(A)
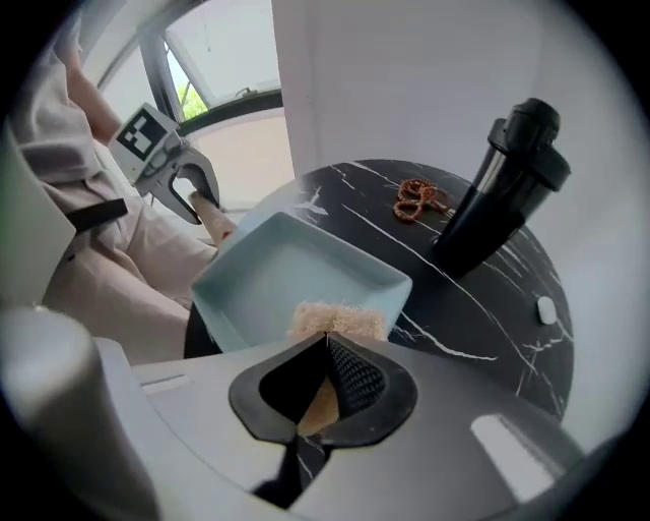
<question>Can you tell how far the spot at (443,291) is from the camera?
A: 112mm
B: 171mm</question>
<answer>B</answer>
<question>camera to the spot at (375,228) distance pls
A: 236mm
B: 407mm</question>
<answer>A</answer>
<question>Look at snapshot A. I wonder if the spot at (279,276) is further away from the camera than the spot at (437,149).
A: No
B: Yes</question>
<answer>A</answer>
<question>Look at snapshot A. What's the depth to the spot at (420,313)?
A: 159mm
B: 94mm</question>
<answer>A</answer>
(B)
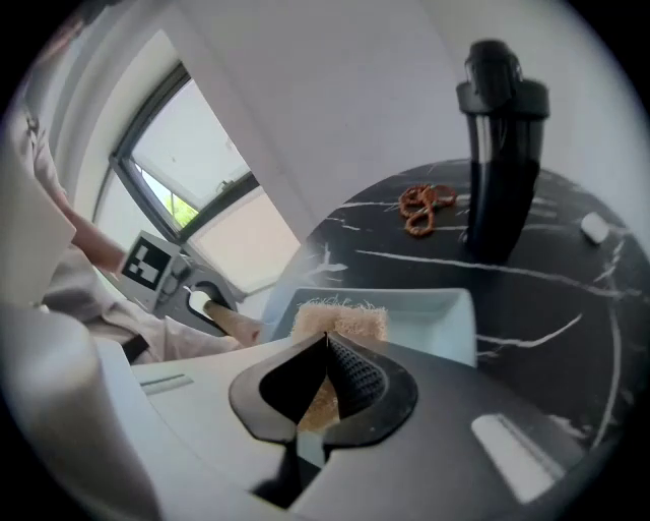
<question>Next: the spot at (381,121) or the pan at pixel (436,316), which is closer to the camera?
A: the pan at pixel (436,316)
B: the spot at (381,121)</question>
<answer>A</answer>
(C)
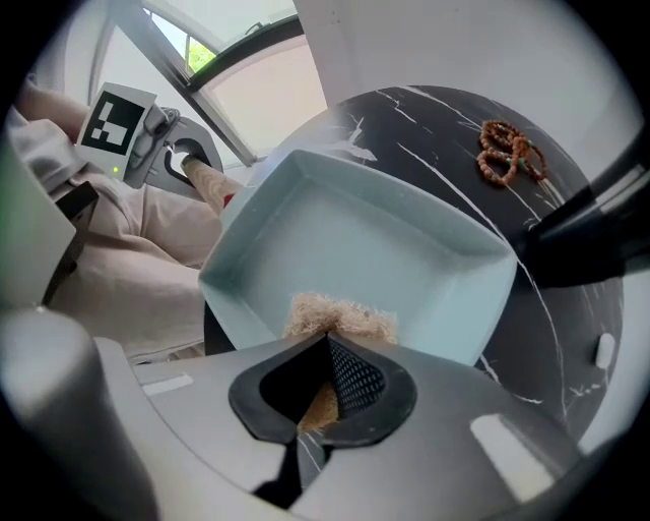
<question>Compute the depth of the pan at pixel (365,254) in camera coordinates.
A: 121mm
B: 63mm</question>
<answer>A</answer>
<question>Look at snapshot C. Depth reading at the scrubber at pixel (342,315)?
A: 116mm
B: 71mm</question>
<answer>A</answer>
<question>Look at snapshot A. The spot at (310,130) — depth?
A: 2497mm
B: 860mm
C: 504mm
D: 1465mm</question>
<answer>C</answer>
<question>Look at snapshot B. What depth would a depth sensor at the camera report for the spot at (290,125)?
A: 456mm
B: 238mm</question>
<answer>A</answer>
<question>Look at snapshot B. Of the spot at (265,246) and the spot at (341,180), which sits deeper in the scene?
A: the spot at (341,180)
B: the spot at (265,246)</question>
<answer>B</answer>
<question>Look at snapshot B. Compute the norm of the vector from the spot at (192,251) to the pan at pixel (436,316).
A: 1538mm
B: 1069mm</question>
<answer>A</answer>
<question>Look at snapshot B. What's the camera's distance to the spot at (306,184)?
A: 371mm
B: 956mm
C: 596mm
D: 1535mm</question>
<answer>C</answer>
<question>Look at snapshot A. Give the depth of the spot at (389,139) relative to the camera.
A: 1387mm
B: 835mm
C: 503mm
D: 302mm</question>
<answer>C</answer>
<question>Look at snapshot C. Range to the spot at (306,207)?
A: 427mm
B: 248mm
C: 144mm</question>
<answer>C</answer>
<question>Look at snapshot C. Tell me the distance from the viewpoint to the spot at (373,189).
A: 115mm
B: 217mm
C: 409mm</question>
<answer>A</answer>
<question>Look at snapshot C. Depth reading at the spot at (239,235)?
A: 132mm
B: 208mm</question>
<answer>A</answer>
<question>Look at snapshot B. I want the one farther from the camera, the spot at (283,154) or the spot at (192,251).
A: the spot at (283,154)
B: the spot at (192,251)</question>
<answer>B</answer>
